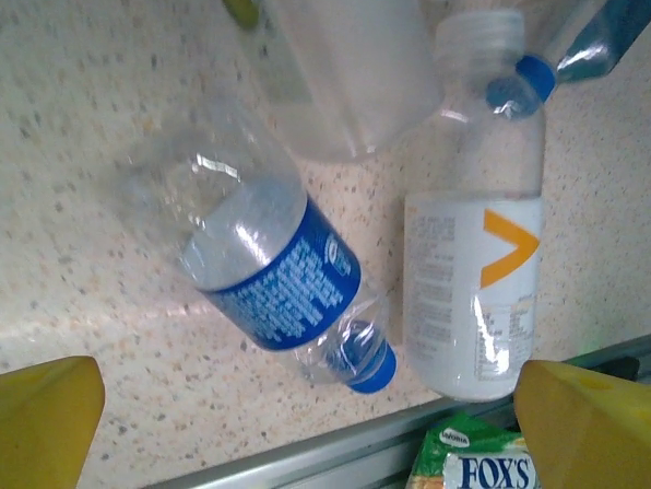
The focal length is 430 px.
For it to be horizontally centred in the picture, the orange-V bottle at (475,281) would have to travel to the left.
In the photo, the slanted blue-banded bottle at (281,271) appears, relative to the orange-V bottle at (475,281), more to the left.
